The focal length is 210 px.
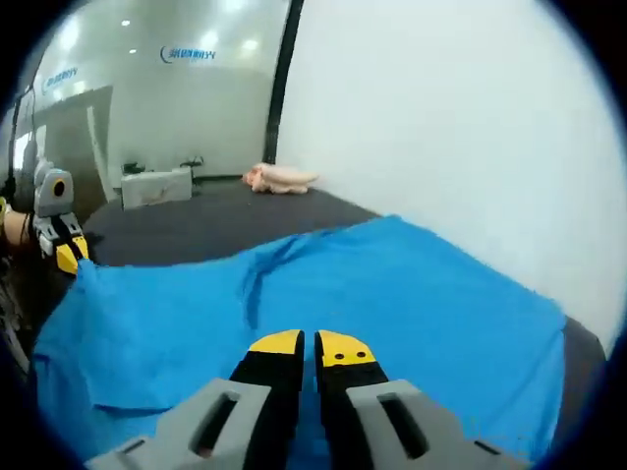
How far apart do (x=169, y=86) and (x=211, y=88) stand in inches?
7.33

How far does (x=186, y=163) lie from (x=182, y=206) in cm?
47.4

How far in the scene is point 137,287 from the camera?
5.55 inches

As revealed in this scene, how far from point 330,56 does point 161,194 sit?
2.307 feet

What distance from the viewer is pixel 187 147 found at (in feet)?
2.231

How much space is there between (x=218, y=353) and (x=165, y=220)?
11.71 inches

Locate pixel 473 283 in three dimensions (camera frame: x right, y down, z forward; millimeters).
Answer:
(248, 76, 246)

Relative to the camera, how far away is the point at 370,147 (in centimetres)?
52.4

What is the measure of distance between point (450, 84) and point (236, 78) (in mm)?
801

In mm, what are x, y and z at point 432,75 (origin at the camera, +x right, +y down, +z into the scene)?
(286, -381, 321)

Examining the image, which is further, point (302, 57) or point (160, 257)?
point (302, 57)

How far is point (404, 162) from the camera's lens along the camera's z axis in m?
0.454

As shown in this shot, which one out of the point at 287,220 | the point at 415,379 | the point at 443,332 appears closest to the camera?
the point at 415,379

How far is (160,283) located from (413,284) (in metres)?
0.285

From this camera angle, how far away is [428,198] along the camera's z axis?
0.423 metres

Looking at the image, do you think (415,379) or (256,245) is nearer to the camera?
(415,379)

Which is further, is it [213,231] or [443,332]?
[213,231]

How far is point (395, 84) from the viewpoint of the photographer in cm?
40.6

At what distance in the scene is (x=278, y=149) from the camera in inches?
34.45

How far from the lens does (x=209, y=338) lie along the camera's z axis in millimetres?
126

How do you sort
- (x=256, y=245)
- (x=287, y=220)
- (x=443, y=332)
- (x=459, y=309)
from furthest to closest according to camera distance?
1. (x=287, y=220)
2. (x=256, y=245)
3. (x=459, y=309)
4. (x=443, y=332)

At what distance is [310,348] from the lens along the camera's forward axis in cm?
13.4

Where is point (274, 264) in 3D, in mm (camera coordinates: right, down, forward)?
(-44, 34, 230)
